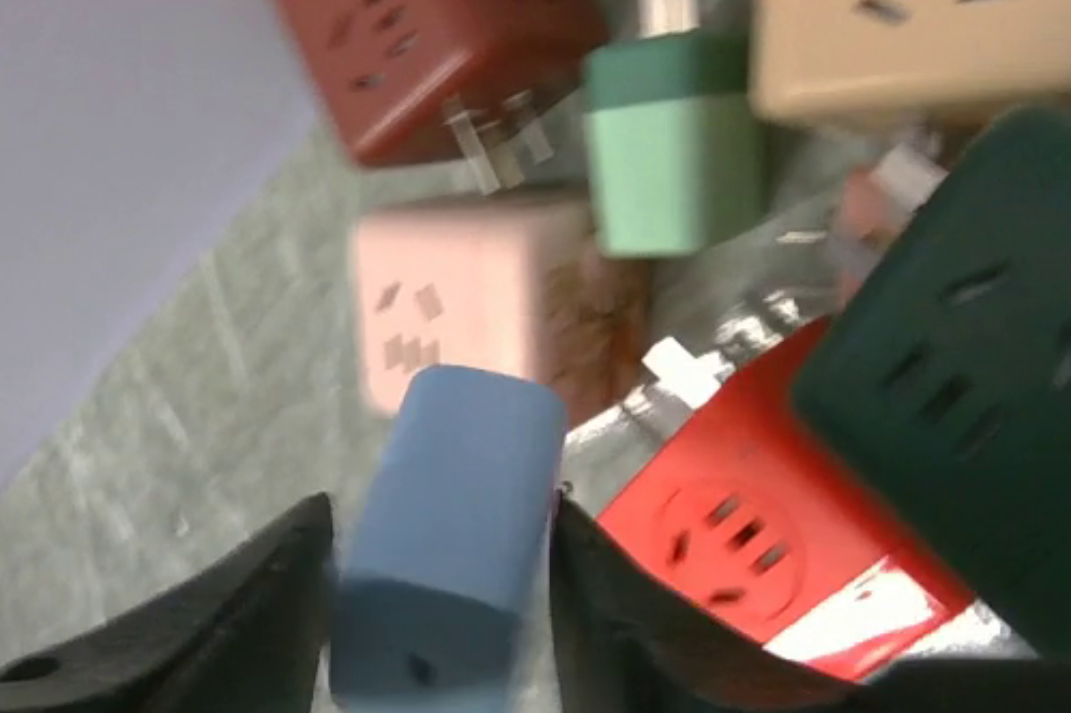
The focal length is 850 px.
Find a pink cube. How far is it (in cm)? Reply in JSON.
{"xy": [462, 301], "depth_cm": 20.0}
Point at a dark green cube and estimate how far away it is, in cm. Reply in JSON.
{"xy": [988, 419], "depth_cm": 11.1}
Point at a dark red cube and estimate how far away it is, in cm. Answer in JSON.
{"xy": [430, 11], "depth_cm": 18.4}
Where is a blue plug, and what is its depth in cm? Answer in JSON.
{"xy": [447, 548], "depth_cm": 12.1}
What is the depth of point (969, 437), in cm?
11.3
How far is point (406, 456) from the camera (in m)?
0.129
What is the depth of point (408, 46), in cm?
18.9
